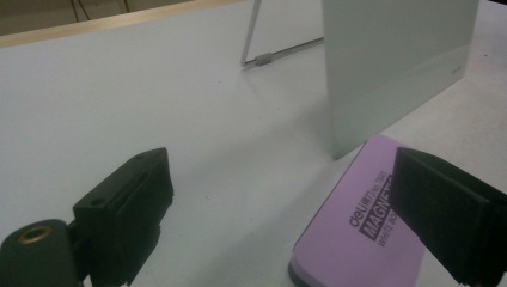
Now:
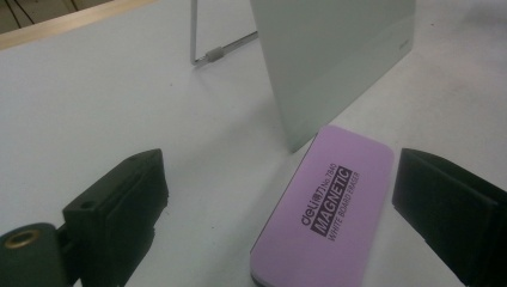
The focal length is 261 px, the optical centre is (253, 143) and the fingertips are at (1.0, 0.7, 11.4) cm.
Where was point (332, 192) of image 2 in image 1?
[382, 198]
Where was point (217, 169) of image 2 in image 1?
[257, 166]
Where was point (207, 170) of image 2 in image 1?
[247, 166]
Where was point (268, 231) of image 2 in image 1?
[314, 227]
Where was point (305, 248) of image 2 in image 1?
[353, 249]
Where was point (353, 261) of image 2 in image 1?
[404, 270]
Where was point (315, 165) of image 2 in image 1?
[363, 171]
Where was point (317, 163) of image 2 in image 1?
[366, 169]
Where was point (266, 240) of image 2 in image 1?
[312, 236]
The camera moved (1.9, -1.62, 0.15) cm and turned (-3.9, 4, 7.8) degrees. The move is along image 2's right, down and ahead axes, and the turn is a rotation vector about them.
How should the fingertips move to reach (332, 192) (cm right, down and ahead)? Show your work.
In image 1: (382, 198)
Lens distortion: small
With the camera's turn undone = (382, 198) rotated by (3.9, -4, -7.8) degrees = (364, 162)
Disparity in x = 364 − 332 = 32 px
Pixels from centre = 364 − 253 = 111 px
Depth = (focal length × move right − pixels from centre × move ahead) / disparity = (261 × 1.9 − 111 × 0.15) / 32 = (495.9 − 16.65) / 32 = 479.25 / 32 = 15.0 cm
Right of the camera = (x − centre x) × depth / focal length = (332 − 253) × 15.0 / 261 = 4.5 cm
Down from the camera = (y − centre y) × depth / focal length = (192 − 143) × 15.0 / 261 = 2.8 cm
From the fingertips = (right, down, depth) − fingertips = (4.5, 2.8, 15.0) − (1.0, 0.7, 11.4) = (3.5, 2.1, 3.6) cm
Between the fingers? no
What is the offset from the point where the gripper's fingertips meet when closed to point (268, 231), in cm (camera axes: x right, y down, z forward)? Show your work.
In image 1: (314, 227)
Lens distortion: small
With the camera's turn undone = (314, 227) rotated by (3.9, -4, -7.8) degrees = (303, 199)
Disparity in x = 303 − 268 = 35 px
Pixels from centre = 303 − 253 = 50 px
Depth = (focal length × move right − pixels from centre × move ahead) / disparity = (261 × 1.9 − 50 × 0.15) / 35 = (495.9 − 7.5) / 35 = 488.4 / 35 = 14.0 cm
Right of the camera = (x − centre x) × depth / focal length = (268 − 253) × 14.0 / 261 = 0.8 cm
Down from the camera = (y − centre y) × depth / focal length = (231 − 143) × 14.0 / 261 = 4.7 cm
From the fingertips = (right, down, depth) − fingertips = (0.8, 4.7, 14.0) − (1.0, 0.7, 11.4) = (-0.2, 4.0, 2.6) cm
Between the fingers? no
